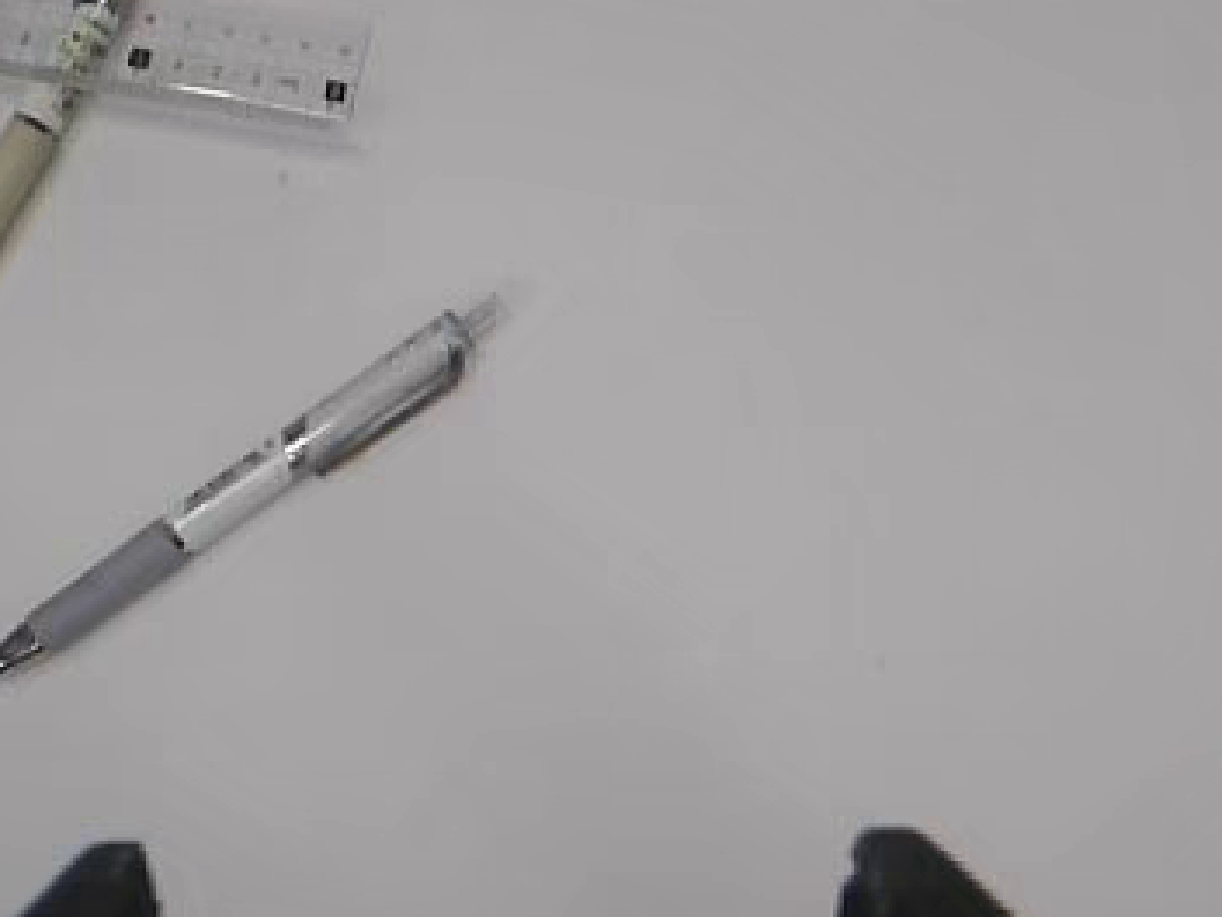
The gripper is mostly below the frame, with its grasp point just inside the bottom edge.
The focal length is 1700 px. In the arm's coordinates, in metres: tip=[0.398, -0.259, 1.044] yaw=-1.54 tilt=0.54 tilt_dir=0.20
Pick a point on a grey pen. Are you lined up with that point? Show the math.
Grey pen: at (432, 359)
Going straight down, the gripper lands at: (581, 761)
Offset right in the picture ≈ -0.035 m
Offset up in the picture ≈ 0.094 m
Picture right, in the arm's axes = (cos(yaw), sin(yaw)) = (cos(-1.54), sin(-1.54)) = (0.031, -1.000)
Picture up, in the arm's axes = (-sin(yaw), cos(yaw)) = (1.000, 0.031)
Move = offset right × picture right + offset up × picture up = -0.035 × (0.031, -1.000) + 0.094 × (1.000, 0.031) = (0.093, 0.038) m
New position = tip + move = (0.398, -0.259) + (0.093, 0.038) = (0.491, -0.221) m
Length of the move = √(0.093² + 0.038²) = 0.100 m
Lined up (within 0.02 m)? 0.100 ≥ 0.02, so no
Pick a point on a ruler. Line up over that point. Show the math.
Ruler: at (213, 57)
Going straight down, the gripper lands at: (581, 761)
Offset right in the picture ≈ -0.090 m
Offset up in the picture ≈ 0.172 m
Picture right, in the arm's axes = (cos(yaw), sin(yaw)) = (cos(-1.54), sin(-1.54)) = (0.031, -1.000)
Picture up, in the arm's axes = (-sin(yaw), cos(yaw)) = (1.000, 0.031)
Move = offset right × picture right + offset up × picture up = -0.090 × (0.031, -1.000) + 0.172 × (1.000, 0.031) = (0.169, 0.095) m
New position = tip + move = (0.398, -0.259) + (0.169, 0.095) = (0.567, -0.164) m
Length of the move = √(0.169² + 0.095²) = 0.194 m
Lined up before moving (within 0.02 m)? 0.194 ≥ 0.02, so no
